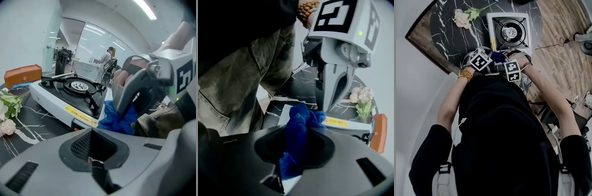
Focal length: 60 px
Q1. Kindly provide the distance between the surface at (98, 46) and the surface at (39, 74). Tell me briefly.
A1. approx 285.8 cm

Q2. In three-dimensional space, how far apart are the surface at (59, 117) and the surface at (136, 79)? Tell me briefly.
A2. I'd say 18.7 cm.

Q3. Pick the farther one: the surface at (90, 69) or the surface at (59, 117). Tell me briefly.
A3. The surface at (90, 69).

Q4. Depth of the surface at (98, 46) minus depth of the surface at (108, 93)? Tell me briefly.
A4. Something like 185.7 cm.

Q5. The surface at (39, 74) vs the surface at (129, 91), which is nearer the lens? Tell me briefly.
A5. The nearer one is the surface at (129, 91).

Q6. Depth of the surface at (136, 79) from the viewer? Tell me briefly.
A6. The surface at (136, 79) sits about 8.4 cm away.

